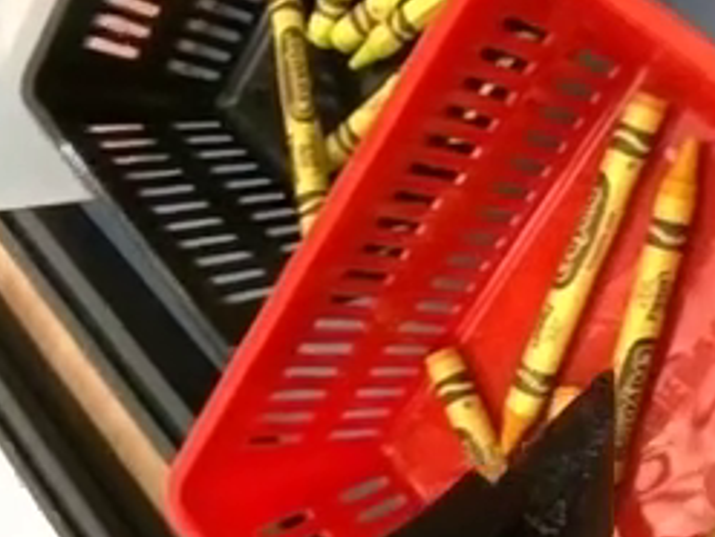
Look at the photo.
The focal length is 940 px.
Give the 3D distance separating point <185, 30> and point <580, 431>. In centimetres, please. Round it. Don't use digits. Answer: twenty-two centimetres
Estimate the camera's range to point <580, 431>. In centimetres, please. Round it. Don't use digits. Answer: eight centimetres
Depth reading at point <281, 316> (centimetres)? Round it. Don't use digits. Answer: twenty centimetres
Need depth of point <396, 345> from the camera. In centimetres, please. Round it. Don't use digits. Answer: twenty-three centimetres
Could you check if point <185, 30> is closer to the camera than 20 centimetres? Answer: no
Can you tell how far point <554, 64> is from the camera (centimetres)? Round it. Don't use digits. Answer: nineteen centimetres
